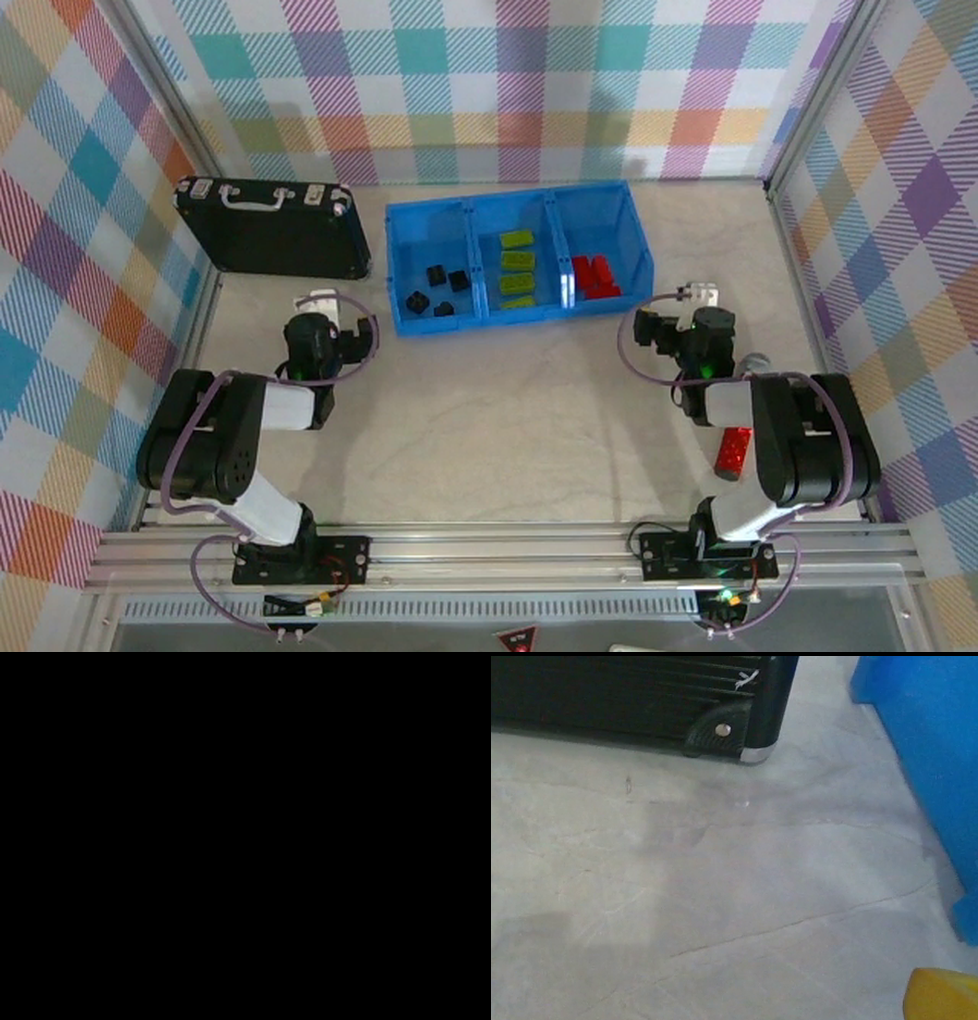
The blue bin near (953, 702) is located 14.9 cm from the end effector's fingertips.
